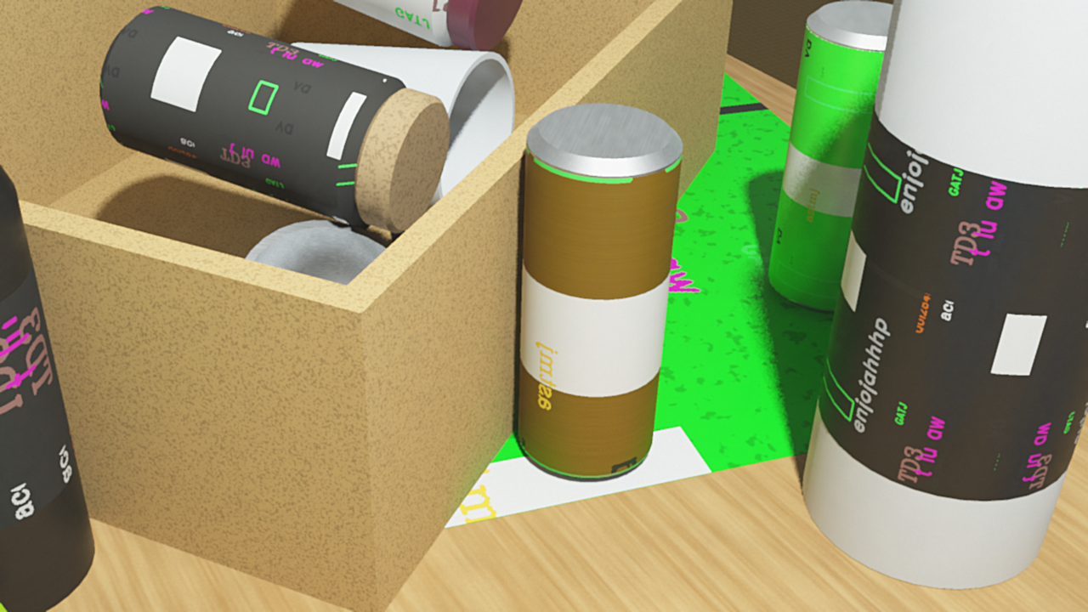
direct distance the can near (595, 286)–the jar near (274, 118) (mm): 145
which nearer the jar near (274, 118) or the spot at (1076, 269): spot at (1076, 269)
the spot at (423, 290)-the spot at (280, 110) closer to camera: spot at (423, 290)
the spot at (254, 319) vs the spot at (847, 463) farther: spot at (847, 463)
